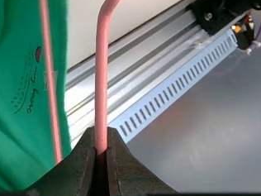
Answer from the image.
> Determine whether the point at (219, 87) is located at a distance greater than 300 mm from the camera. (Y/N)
Y
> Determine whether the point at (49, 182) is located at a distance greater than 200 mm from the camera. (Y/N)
N
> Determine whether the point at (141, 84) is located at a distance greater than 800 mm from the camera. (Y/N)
N
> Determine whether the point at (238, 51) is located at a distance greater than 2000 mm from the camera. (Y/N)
N
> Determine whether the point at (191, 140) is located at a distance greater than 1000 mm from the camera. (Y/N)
N
